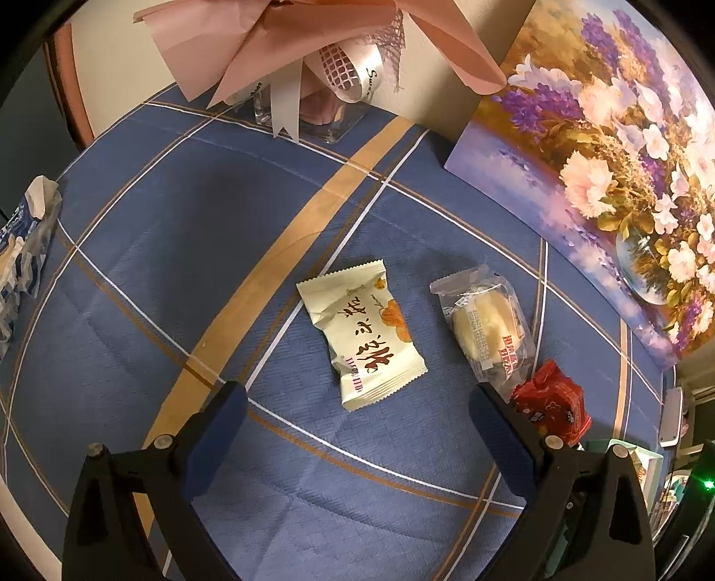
Going by depth from the camera, is point (309, 289) the nearer one relative to point (502, 170)? yes
Camera distance of point (492, 218) in millimetres? 266 millimeters
what is distance of point (516, 435) to the camera
[millimetres] 70 millimeters
What's the depth of point (408, 474) in this frame in millimetres? 159 millimeters
Quick one: depth of point (382, 532) in millimetres? 140 millimeters
I'd like to know the distance between point (408, 474) and point (516, 435). [millimetres] 116 millimeters
